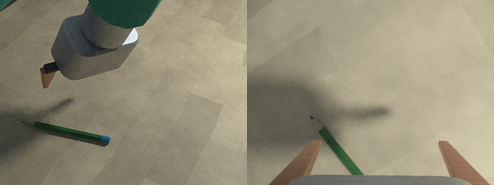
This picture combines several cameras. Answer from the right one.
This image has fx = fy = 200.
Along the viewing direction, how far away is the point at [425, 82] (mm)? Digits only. 192
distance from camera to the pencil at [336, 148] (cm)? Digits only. 20.2
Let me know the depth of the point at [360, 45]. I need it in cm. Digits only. 20.2
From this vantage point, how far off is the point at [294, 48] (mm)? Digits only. 215
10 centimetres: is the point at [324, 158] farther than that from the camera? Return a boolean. true
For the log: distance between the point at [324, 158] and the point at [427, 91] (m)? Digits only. 0.127
